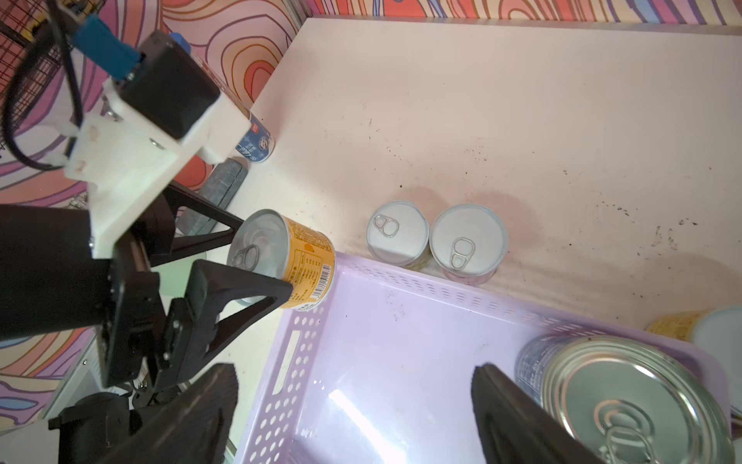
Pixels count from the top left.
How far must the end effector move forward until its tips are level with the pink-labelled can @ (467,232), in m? 0.185 m or so.
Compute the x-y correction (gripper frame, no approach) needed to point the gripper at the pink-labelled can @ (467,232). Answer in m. Move the gripper 0.114 m to the right and 0.037 m down.
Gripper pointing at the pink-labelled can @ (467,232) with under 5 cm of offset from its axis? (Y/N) N
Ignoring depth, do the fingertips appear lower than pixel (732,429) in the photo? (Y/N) N.
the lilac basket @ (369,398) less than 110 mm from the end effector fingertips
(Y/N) N
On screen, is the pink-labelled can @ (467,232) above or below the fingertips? The pink-labelled can @ (467,232) appears above the fingertips in the picture.
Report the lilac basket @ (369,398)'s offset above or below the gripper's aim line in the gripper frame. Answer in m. The up/down move of the end effector in its own frame that lines it up with the lilac basket @ (369,398) is 0.220 m down.
